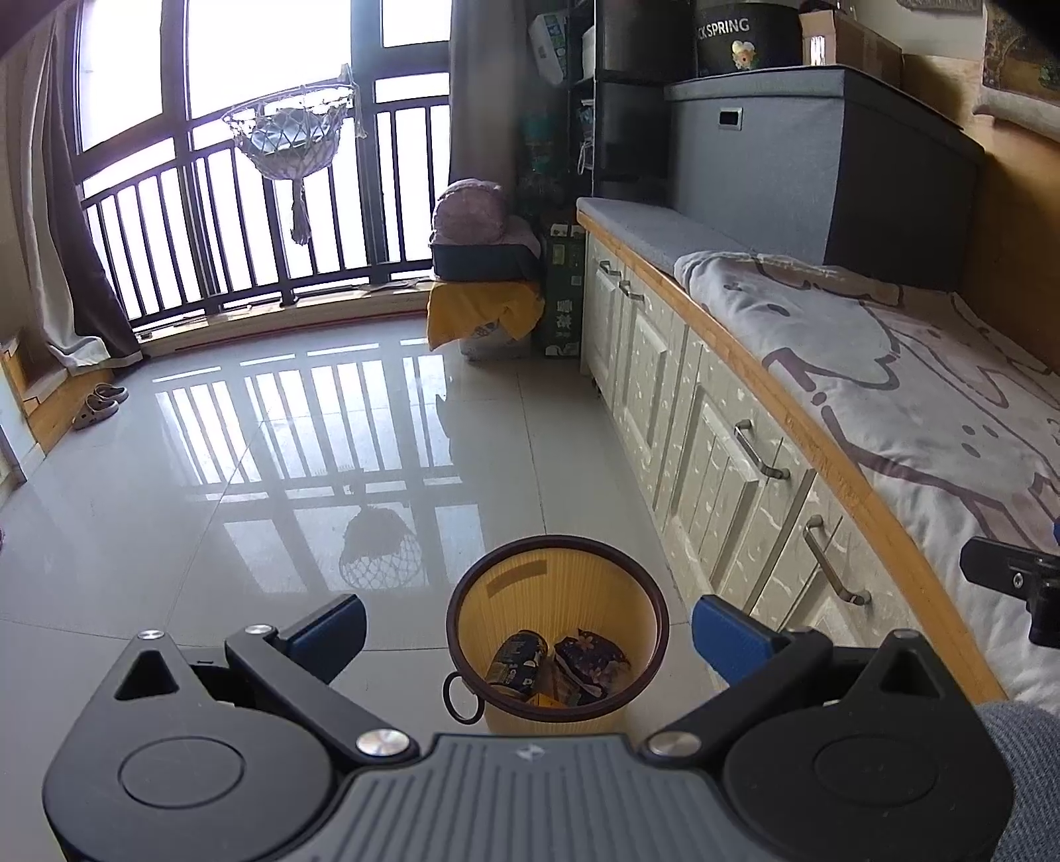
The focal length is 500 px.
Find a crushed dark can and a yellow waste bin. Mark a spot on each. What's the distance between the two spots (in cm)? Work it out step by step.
Crushed dark can: pixel (519, 664), depth: about 63.1 cm
Yellow waste bin: pixel (504, 584), depth: about 61.7 cm
Offset across the image: about 11.5 cm
Depth offset = 63.1 - 61.7 = 1.4 cm
Total distance = sqrt(offset across the image^2 + depth offset^2) = sqrt(11.5^2 + 1.4^2) = 11.6 cm
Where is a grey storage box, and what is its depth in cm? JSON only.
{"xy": [815, 166], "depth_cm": 53.3}
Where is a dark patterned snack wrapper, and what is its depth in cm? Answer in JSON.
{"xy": [591, 660], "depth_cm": 61.6}
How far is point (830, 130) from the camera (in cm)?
47.2
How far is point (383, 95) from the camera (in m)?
1.40
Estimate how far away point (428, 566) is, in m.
0.91
